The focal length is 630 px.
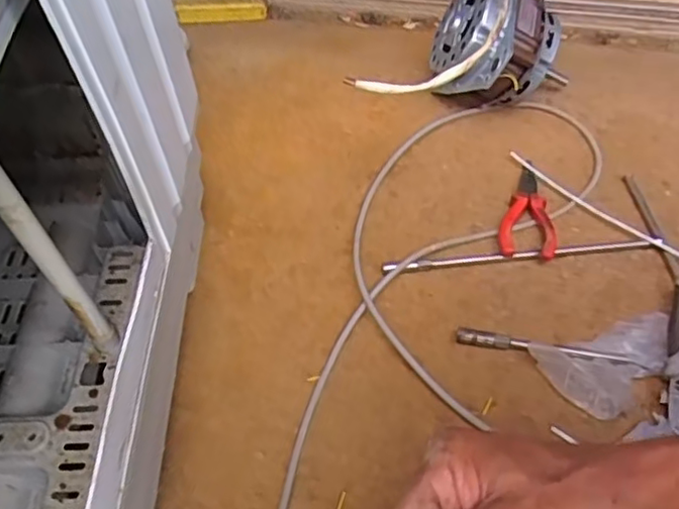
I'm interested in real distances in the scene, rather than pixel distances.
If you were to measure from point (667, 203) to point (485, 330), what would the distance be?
0.260 m

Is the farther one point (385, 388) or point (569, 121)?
point (569, 121)

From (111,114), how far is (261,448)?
0.313 meters

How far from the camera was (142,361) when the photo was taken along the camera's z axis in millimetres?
399

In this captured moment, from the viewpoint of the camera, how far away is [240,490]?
0.518 metres

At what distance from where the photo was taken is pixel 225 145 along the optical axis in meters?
0.742

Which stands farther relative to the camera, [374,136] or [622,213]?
[374,136]

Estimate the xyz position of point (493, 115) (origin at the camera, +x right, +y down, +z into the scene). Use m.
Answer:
(0.184, -0.166, 0.757)

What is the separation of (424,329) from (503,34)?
0.321 m

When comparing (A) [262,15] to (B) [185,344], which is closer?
(B) [185,344]

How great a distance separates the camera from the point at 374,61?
821 mm

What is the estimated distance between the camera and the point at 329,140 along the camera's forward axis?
0.750 m

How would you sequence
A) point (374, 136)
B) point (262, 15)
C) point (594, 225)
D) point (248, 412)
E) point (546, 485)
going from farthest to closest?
point (262, 15) → point (374, 136) → point (594, 225) → point (248, 412) → point (546, 485)

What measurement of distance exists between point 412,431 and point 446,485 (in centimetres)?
26.2

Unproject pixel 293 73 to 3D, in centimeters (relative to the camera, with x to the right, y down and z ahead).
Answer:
(-6.0, -23.6, 82.3)

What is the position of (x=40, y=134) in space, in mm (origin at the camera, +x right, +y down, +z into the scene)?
(-285, -114, 603)

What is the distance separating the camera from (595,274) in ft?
2.033

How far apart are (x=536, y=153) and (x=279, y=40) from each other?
40.4 centimetres

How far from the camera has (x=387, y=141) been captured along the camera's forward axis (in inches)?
29.55

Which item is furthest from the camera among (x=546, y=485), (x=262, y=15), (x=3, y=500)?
(x=262, y=15)

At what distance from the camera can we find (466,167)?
71.0 cm

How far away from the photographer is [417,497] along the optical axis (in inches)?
11.16

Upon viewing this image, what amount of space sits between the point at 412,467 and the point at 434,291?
0.562 feet
